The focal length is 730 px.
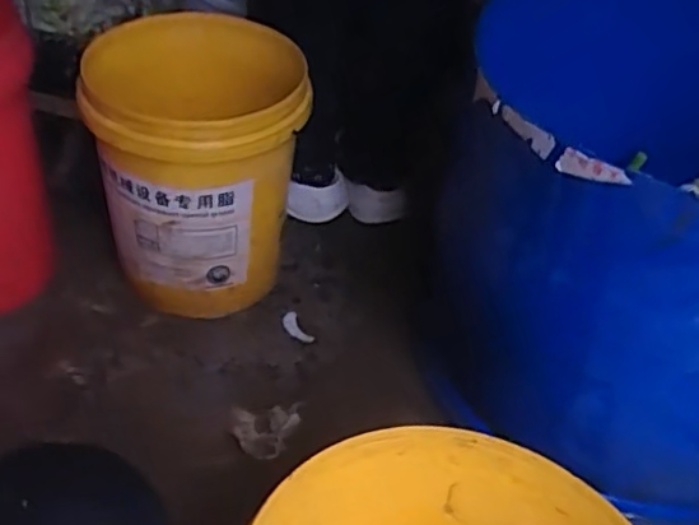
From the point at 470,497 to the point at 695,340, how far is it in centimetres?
25.9

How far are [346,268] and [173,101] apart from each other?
0.383 m

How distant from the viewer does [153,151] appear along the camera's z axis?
0.879 meters

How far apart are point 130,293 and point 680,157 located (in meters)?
0.843

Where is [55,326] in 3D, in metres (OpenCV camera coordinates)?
(-0.438, 0.095, 1.043)

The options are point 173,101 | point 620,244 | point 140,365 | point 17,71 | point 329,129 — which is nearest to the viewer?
point 620,244

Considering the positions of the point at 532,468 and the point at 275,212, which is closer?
the point at 532,468

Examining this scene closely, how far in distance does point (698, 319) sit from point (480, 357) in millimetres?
290

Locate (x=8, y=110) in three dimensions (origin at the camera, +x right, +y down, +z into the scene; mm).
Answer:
(-405, -180, 847)

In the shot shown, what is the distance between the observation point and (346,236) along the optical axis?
1302 millimetres

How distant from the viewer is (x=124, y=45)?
105.7 centimetres

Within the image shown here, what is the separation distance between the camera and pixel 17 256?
966mm

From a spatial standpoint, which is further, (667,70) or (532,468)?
(667,70)

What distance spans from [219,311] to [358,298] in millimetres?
223

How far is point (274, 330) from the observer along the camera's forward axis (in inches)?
42.70

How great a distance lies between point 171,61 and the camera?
1094 millimetres

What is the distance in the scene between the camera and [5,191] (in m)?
0.868

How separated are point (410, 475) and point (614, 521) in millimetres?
154

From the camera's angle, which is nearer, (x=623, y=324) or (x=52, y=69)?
(x=623, y=324)

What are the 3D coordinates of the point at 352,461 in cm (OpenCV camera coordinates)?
(0.1, 15.5, 55.7)

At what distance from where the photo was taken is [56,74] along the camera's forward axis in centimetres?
121.8

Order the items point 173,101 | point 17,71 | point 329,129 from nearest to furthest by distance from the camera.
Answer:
point 17,71 < point 173,101 < point 329,129

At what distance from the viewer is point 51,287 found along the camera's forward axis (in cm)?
108.4
